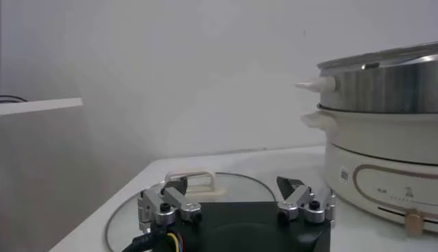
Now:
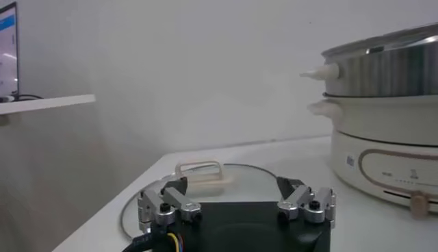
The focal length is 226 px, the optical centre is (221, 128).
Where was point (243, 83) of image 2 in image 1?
[236, 90]
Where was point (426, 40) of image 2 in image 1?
[422, 59]
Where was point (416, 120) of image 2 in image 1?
[411, 138]
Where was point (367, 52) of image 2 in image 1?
[363, 67]
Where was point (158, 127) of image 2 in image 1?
[148, 132]
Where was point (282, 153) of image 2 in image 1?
[275, 162]
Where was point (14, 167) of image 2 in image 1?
out of view
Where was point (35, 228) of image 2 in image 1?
[12, 237]
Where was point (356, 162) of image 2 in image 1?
[351, 177]
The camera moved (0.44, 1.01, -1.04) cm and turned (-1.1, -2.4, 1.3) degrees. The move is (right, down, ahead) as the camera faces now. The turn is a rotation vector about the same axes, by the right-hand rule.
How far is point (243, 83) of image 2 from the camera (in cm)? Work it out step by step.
Match in image 1: (236, 90)
Lens distortion: small
With the camera's turn undone = (236, 90) rotated by (1.1, 2.4, -1.3) degrees = (245, 85)
Shift in x = 245 - 243 = 2 px, too small to triangulate
Estimated depth ≈ 67.5 cm
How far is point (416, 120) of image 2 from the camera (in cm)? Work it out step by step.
Match in image 1: (411, 138)
Lens distortion: small
With the camera's turn undone = (411, 138) rotated by (1.1, 2.4, -1.3) degrees = (428, 129)
Shift in x = 428 - 416 = 12 px
Pixels from centre = 428 - 221 = 207 px
Depth = (focal length × move right - pixels from centre × move ahead) / shift = (226 × 0.44 - 207 × (-1.04)) / 12 = (99.44 - (-215.28)) / 12 = 314.72 / 12 = 26.2 cm
